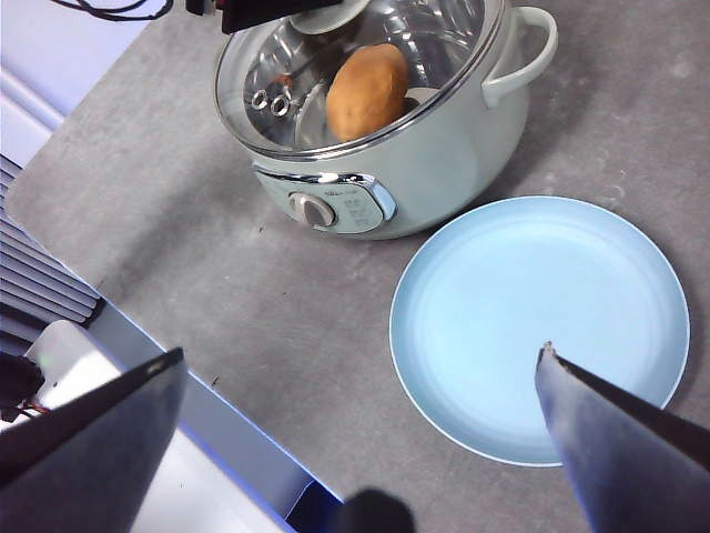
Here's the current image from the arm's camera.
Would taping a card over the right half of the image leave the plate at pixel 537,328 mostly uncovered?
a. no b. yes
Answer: a
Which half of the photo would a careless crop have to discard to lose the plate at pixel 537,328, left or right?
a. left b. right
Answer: b
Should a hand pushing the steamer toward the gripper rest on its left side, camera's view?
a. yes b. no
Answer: b
